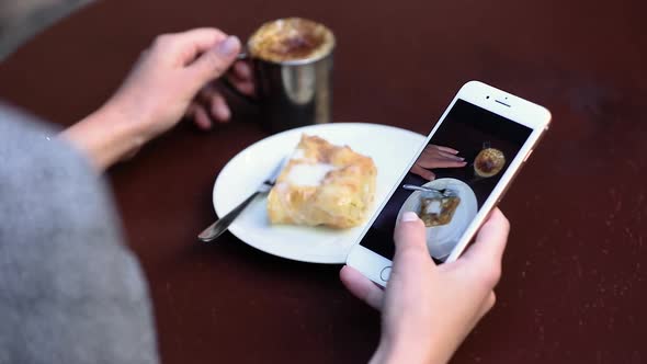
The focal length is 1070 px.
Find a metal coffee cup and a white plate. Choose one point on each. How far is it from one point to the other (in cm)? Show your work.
Metal coffee cup: pixel (293, 72), depth ≈ 84.7 cm
White plate: pixel (281, 147), depth ≈ 85.2 cm
Difference across the image ≈ 5.9 cm
Depth difference = 85.2 − 84.7 = 0.5 cm
Distance = √(difference across the image² + depth difference²) = √(5.9² + 0.5²) = 5.9 cm
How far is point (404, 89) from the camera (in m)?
0.908
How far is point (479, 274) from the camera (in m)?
0.688
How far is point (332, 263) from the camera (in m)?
0.745
